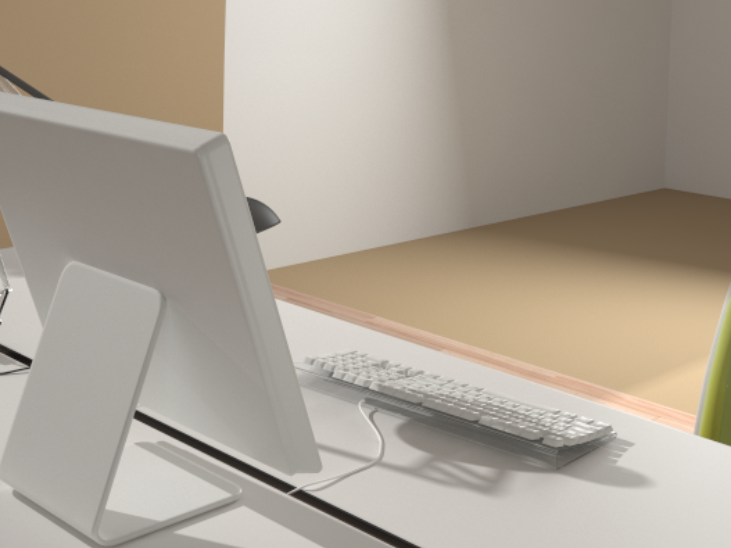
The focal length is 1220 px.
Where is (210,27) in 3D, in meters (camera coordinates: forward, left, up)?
(4.77, 0.62, 0.97)

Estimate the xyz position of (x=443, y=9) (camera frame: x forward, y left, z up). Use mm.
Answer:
(5674, -367, 1242)

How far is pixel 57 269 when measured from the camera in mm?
1467

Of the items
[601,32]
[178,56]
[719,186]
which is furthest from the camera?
[719,186]

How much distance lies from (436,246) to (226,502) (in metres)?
4.35

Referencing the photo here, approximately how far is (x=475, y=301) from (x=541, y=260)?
782 mm

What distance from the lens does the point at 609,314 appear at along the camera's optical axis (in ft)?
15.4

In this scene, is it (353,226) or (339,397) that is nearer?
(339,397)

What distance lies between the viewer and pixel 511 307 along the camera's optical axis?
476 centimetres

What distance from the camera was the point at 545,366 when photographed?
4.08m

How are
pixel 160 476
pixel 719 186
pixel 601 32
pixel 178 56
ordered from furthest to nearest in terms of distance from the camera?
pixel 719 186, pixel 601 32, pixel 178 56, pixel 160 476

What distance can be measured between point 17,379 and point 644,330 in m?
3.08

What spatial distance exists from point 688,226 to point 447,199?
1.29m

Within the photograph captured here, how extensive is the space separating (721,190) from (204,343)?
6176mm

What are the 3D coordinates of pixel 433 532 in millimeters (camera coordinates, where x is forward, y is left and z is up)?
(1358, -72, -265)

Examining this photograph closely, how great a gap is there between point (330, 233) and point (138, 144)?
14.0 feet

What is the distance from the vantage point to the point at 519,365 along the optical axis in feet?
13.4

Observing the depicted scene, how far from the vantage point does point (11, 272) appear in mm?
2424

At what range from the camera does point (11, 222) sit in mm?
1501

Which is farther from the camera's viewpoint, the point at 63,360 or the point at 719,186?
the point at 719,186

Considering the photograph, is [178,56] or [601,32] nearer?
[178,56]

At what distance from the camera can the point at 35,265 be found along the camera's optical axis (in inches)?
59.4

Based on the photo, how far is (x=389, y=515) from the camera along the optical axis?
1394mm
